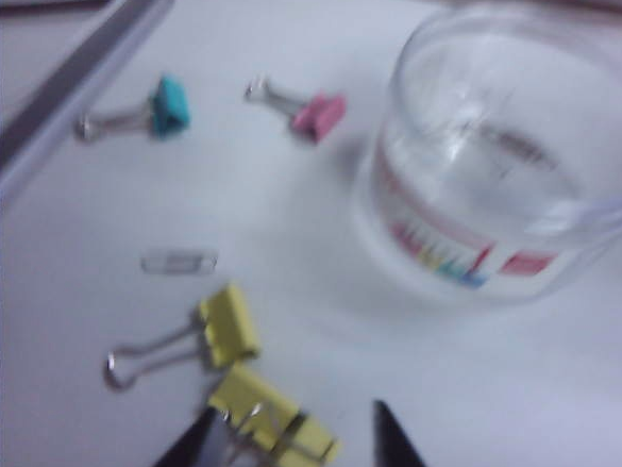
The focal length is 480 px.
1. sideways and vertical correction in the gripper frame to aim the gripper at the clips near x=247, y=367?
Left: 2.6 cm, then down: 4.6 cm.
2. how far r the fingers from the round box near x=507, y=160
17.5 cm.
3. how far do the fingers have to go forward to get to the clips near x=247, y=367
5.8 cm.
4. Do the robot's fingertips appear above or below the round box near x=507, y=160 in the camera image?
Below.
